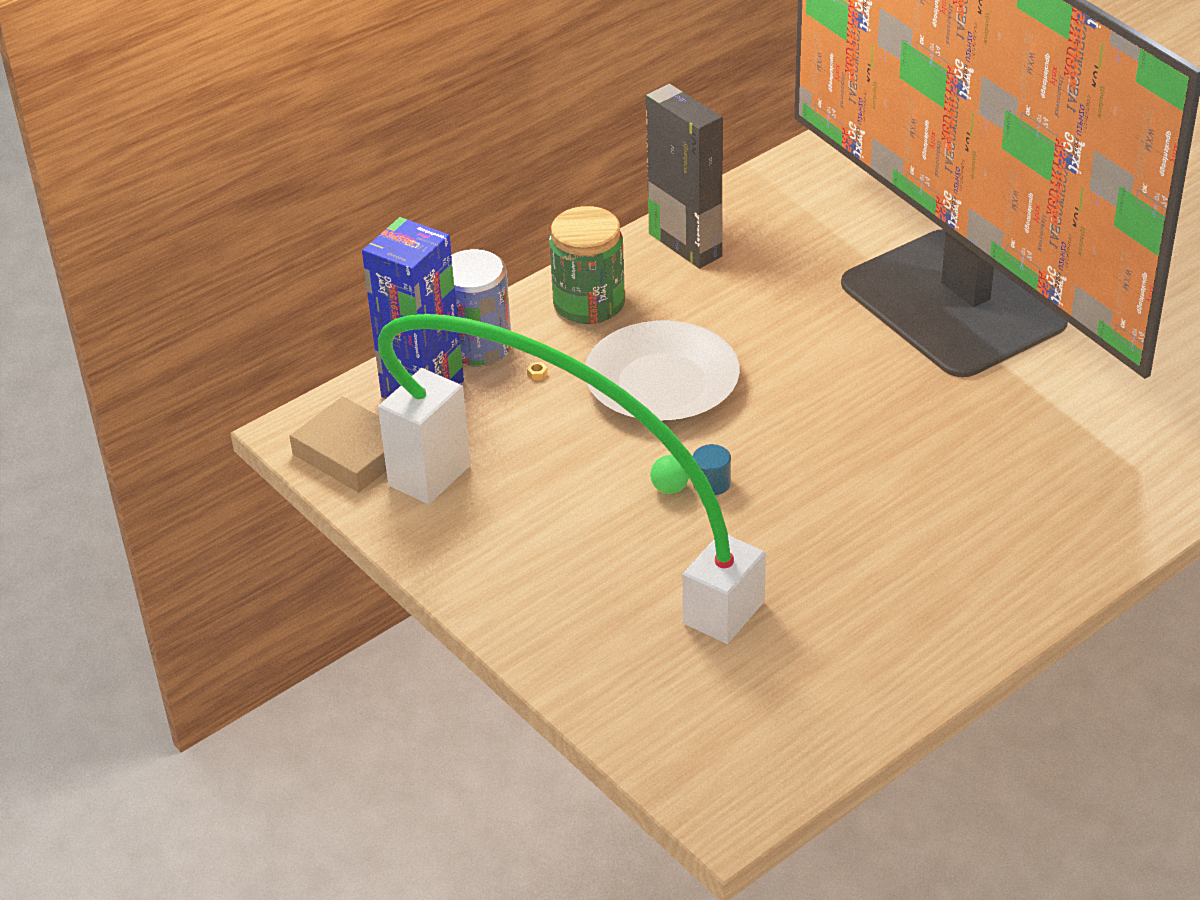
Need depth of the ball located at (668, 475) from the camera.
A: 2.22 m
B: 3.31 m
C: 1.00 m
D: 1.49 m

A

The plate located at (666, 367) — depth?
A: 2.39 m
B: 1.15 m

A

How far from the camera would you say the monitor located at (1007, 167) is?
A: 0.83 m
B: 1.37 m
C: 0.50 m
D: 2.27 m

D

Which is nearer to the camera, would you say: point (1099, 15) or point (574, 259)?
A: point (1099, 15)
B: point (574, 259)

A

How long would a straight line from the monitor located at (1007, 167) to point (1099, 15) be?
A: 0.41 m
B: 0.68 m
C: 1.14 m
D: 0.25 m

D

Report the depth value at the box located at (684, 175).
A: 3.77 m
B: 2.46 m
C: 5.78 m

B

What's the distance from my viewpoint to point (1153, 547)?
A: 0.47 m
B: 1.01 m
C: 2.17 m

C

